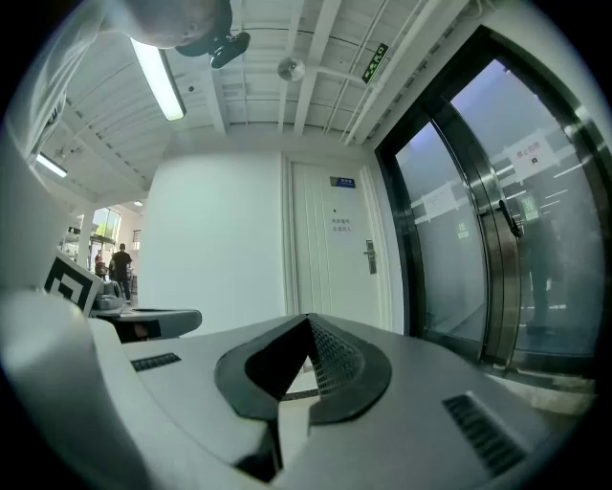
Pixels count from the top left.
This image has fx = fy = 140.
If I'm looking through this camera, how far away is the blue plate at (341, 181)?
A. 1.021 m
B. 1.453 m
B
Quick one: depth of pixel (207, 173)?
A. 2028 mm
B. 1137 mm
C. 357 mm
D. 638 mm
B
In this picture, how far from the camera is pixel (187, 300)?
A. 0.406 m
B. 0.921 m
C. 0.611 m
B
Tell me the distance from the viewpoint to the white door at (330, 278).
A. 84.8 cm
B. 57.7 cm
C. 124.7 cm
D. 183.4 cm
C
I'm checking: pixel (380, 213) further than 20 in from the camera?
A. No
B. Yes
B
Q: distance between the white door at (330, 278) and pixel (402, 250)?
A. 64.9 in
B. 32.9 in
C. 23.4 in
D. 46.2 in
B
